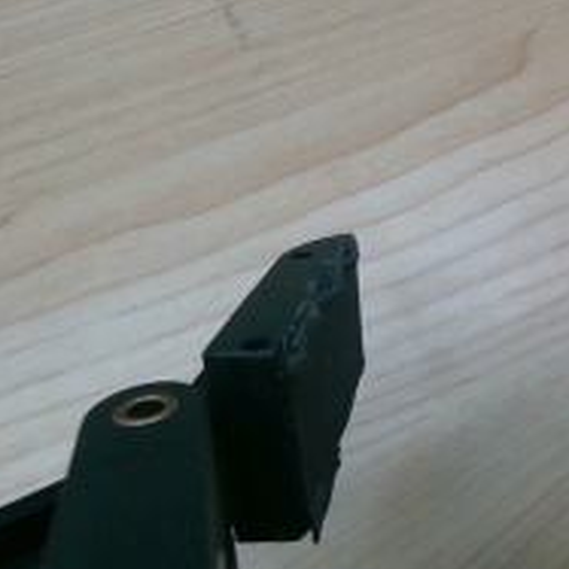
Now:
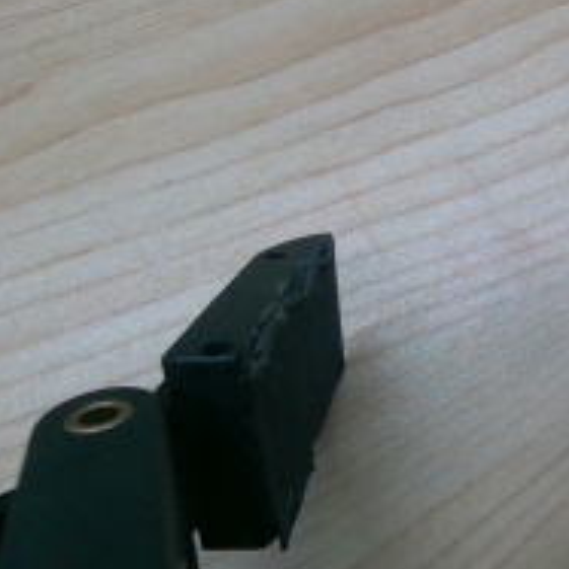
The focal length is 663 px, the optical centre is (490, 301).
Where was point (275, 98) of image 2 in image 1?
[230, 228]
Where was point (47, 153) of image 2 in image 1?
[23, 281]
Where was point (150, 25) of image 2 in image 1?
[120, 158]
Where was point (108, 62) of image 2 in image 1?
[80, 193]
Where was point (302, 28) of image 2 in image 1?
[256, 160]
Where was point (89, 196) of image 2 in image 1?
[61, 321]
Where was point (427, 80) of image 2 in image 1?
[366, 210]
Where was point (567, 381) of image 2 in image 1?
[478, 490]
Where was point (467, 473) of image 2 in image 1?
out of view
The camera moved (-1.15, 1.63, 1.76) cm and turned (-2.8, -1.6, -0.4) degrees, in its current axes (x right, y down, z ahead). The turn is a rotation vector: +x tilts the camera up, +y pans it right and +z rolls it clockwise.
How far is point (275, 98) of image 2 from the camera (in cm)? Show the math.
In image 1: (230, 228)
Lens distortion: small
Without the rotation = (230, 228) rotated by (2.8, 1.6, 0.4) degrees = (250, 194)
Shift in y = 194 - 98 = 96 px
Pixels from centre = 194 - 301 = -107 px
Depth = (focal length * move down - pixels from centre * move ahead) / shift = (663 * 1.63 - (-107) * 1.76) / 96 = (1080.69 - (-188.32)) / 96 = 1269.01 / 96 = 13.2 cm
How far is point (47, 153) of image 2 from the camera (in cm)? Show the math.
In image 1: (23, 281)
Lens distortion: small
Without the rotation = (23, 281) rotated by (2.8, 1.6, 0.4) degrees = (49, 246)
Shift in y = 246 - 153 = 93 px
Pixels from centre = 246 - 301 = -55 px
Depth = (focal length * move down - pixels from centre * move ahead) / shift = (663 * 1.63 - (-55) * 1.76) / 93 = (1080.69 - (-96.8)) / 93 = 1177.49 / 93 = 12.7 cm
